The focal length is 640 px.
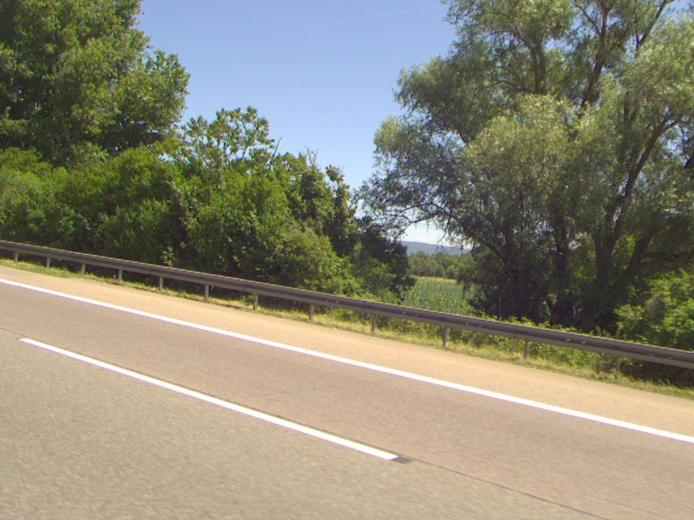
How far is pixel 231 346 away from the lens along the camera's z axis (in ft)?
35.3

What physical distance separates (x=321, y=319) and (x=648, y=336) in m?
8.24

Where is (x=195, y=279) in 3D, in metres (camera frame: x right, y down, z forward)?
(-4.44, 0.57, 19.44)

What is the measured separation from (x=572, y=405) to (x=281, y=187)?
54.7 feet

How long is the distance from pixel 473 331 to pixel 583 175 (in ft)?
23.8

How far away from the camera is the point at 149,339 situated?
10260mm

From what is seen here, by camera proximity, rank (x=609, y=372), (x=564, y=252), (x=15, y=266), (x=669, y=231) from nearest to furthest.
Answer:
(x=609, y=372)
(x=669, y=231)
(x=15, y=266)
(x=564, y=252)

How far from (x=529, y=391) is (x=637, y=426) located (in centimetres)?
178

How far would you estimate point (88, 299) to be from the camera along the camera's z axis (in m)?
15.3

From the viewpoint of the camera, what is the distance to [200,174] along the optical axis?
24681 mm

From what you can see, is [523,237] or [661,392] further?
[523,237]

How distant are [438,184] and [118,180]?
13.1m

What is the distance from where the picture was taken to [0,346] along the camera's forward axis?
27.3 ft

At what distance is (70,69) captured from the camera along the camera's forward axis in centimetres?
4100

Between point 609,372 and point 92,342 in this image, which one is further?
point 609,372

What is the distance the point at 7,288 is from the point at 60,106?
29051mm

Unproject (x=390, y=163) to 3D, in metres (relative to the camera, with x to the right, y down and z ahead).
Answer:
(2.07, -4.29, 29.70)

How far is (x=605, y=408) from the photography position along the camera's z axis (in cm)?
897

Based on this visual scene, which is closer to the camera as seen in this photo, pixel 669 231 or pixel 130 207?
pixel 669 231

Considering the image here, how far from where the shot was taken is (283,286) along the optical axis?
21231 millimetres

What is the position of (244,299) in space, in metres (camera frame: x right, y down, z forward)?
(-3.22, 1.21, 20.86)

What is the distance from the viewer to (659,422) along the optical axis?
8314mm

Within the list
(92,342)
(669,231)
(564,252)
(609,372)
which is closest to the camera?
(92,342)
